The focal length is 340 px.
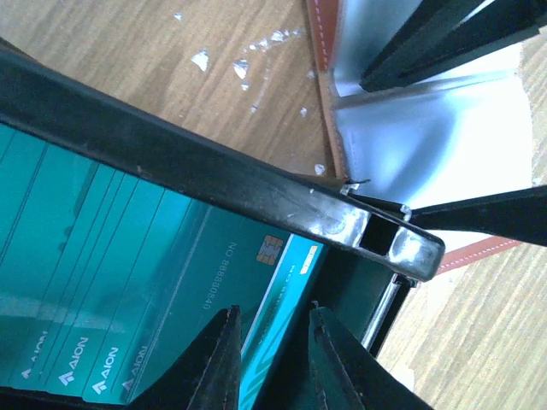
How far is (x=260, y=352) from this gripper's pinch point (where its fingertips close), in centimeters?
3.0

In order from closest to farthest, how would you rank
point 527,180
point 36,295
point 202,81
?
point 36,295 < point 202,81 < point 527,180

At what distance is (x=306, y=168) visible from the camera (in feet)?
0.466

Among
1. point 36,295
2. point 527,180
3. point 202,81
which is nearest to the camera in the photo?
point 36,295

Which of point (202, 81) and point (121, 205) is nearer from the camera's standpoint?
point (121, 205)

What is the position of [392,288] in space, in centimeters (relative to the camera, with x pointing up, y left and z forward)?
(-2.4, -3.6, 10.0)

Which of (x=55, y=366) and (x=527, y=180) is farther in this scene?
(x=527, y=180)

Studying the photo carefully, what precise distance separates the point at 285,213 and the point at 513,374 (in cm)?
21.5

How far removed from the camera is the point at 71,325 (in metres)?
0.105

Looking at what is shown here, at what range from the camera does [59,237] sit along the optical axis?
0.100 metres

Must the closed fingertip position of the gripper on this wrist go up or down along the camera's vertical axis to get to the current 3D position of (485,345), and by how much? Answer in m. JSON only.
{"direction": "down", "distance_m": 0.042}

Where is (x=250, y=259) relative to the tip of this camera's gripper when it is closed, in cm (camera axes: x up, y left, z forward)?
(1.7, 0.8, 1.7)

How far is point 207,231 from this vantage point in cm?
11.0

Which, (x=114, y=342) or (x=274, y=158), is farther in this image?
(x=274, y=158)

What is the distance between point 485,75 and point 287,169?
10.2cm

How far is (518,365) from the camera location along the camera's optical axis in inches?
7.66

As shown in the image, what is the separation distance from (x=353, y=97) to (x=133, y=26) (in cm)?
8.8

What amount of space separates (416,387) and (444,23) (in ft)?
0.563

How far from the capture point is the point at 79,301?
0.344 ft

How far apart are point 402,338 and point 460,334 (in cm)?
3.6

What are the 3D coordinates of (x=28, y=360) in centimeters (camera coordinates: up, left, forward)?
(-4.8, 7.6, 10.4)

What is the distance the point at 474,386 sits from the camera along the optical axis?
0.618ft

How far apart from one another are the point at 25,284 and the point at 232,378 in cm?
6.9

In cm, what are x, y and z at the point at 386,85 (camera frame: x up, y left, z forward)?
(5.1, -4.8, 13.9)

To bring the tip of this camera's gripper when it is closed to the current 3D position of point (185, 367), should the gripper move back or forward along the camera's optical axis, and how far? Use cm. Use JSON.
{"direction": "back", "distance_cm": 3.3}

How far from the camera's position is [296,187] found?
0.063 meters

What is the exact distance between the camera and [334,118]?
0.140 m
